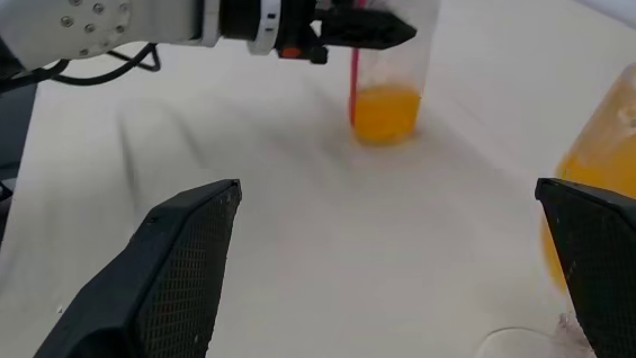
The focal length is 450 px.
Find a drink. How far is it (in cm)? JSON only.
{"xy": [386, 108], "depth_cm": 38.4}
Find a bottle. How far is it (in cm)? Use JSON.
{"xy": [388, 78], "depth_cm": 36.4}
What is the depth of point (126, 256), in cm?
6.7
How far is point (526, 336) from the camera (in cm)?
26.2
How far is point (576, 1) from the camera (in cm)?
75.3
